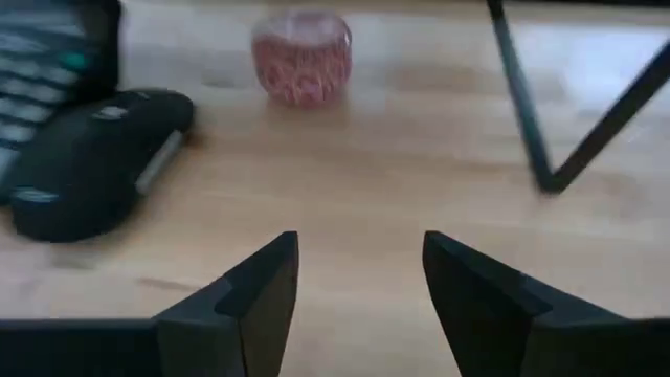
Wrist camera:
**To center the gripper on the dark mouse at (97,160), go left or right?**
left

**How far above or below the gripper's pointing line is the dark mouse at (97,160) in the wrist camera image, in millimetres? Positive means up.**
10

